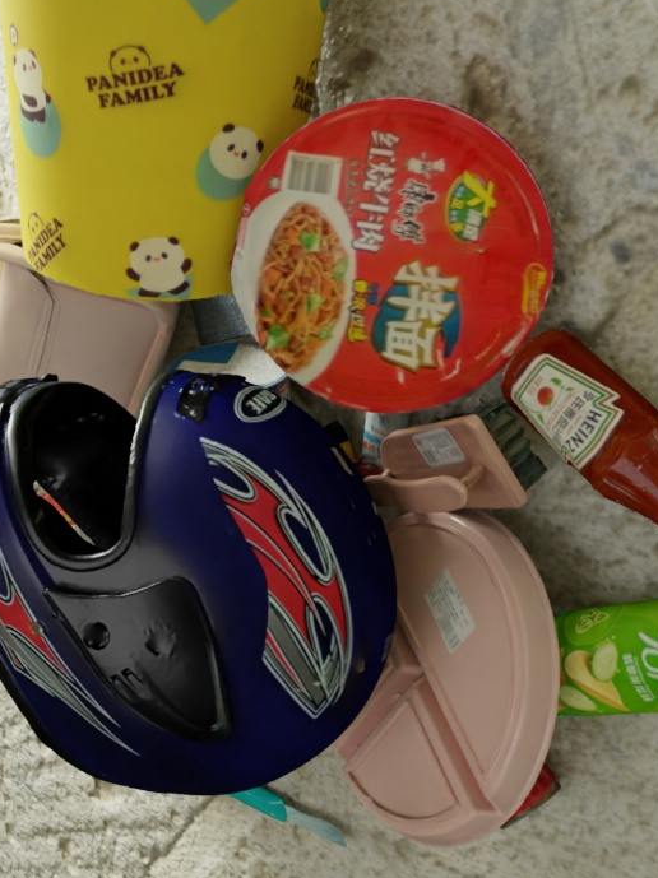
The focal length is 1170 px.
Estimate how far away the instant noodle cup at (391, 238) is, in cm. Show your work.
Opposite edges: (231, 258), (553, 258)
Real size: about 20.1 cm
Apparent size = 553 - 231 = 322 px
Depth = focal length * real size / apparent size = 1170 * 20.1 / 322 = 73.0 cm
